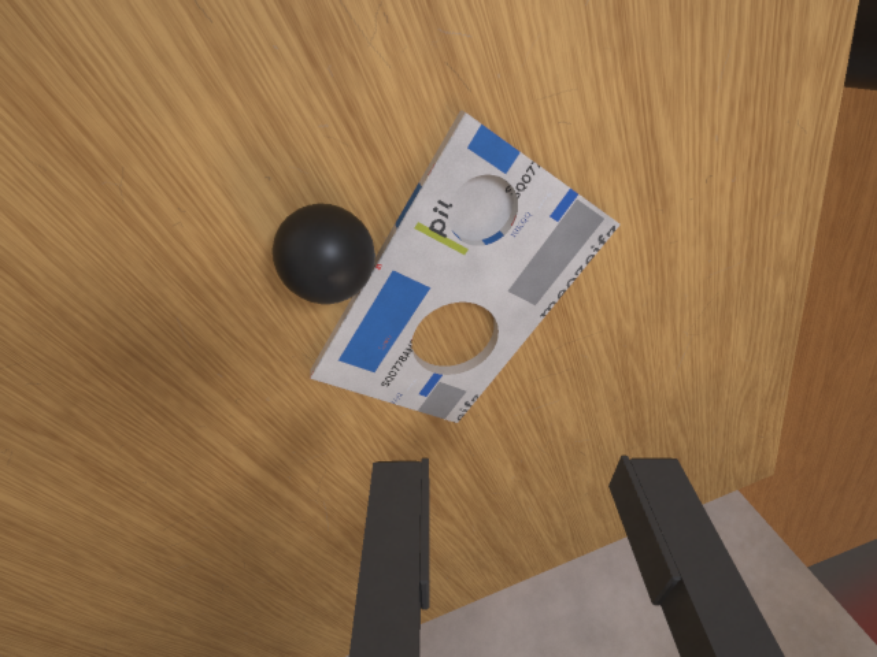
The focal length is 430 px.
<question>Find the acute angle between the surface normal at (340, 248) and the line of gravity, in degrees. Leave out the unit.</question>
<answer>36</answer>
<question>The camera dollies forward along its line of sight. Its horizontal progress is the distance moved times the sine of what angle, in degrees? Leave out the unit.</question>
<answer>37</answer>
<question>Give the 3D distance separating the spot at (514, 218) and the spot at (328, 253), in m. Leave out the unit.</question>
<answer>0.095</answer>
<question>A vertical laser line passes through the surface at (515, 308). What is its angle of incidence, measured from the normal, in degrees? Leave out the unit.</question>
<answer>0</answer>
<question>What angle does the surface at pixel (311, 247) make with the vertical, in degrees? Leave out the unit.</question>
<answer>55</answer>
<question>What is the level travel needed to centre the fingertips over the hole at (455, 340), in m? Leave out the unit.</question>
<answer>0.042</answer>
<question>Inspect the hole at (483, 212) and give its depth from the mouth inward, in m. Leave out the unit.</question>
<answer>0.007</answer>
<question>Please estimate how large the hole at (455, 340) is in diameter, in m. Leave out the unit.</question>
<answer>0.051</answer>
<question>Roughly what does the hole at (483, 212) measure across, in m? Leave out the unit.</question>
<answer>0.035</answer>
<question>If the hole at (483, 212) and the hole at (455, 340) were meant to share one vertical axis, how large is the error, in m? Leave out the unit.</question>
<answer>0.075</answer>
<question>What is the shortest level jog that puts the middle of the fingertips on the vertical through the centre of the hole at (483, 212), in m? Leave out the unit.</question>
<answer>0.041</answer>
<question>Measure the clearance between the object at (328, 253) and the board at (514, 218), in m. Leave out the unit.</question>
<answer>0.008</answer>
